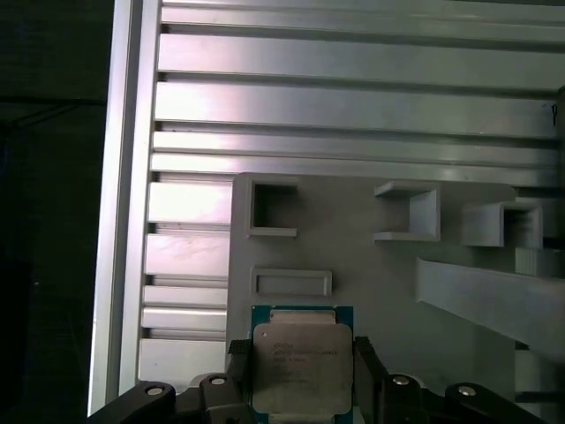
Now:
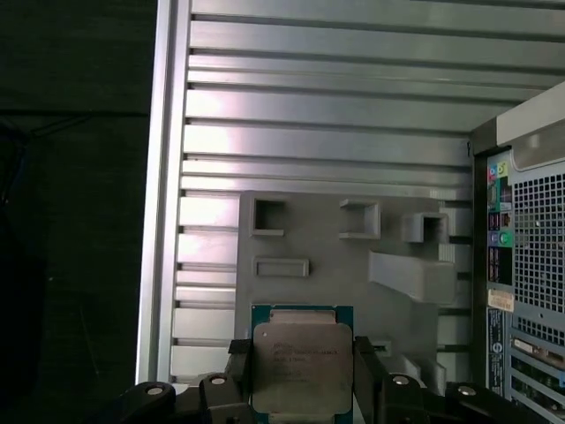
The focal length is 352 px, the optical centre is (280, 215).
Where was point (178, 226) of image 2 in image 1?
[148, 223]
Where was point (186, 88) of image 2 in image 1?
[159, 32]
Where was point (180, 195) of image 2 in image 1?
[150, 180]
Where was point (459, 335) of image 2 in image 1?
[544, 377]
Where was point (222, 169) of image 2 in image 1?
[208, 143]
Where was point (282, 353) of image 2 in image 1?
moved
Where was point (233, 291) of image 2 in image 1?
[223, 314]
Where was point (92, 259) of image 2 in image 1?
[81, 261]
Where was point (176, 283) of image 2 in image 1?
[143, 304]
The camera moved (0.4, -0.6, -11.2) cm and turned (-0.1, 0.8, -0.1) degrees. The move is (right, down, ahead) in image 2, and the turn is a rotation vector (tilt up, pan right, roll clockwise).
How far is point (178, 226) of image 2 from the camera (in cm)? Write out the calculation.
In image 1: (148, 223)
Lens distortion: small
Corrected for the turn = (148, 223) rotated by (0.1, -0.8, 0.1) degrees = (142, 222)
Disparity in x = 142 - 178 = -36 px
Pixels from centre = 142 - 280 = -138 px
Depth = (focal length * move right - pixels from centre * move ahead) / disparity = (352 * 0.4 - (-138) * (-11.2)) / (-36) = (140.8 - 1545.6) / (-36) = -1404.8 / (-36) = 39.0 cm
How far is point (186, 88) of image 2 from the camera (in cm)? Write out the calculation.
In image 1: (159, 32)
Lens distortion: small
Corrected for the turn = (159, 32) rotated by (0.1, -0.8, 0.1) degrees = (154, 30)
Disparity in y = 30 - 88 = -58 px
Pixels from centre = 30 - 215 = -185 px
Depth = (focal length * move down - pixels from centre * move ahead) / disparity = (352 * (-0.6) - (-185) * (-11.2)) / (-58) = (-211.2 - 2072) / (-58) = -2283.2 / (-58) = 39.4 cm
